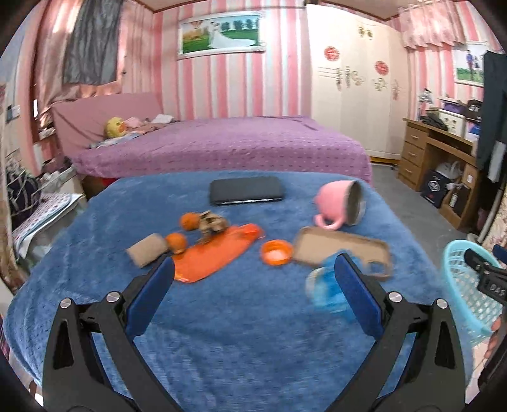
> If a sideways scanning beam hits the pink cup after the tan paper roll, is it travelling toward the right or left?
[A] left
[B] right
[B] right
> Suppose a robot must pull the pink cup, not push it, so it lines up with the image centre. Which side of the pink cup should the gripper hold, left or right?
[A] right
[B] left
[B] left
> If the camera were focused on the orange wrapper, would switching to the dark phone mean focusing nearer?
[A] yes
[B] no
[B] no
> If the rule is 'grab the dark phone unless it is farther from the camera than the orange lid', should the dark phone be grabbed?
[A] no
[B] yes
[A] no
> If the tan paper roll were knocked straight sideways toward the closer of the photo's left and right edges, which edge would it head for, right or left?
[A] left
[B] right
[A] left
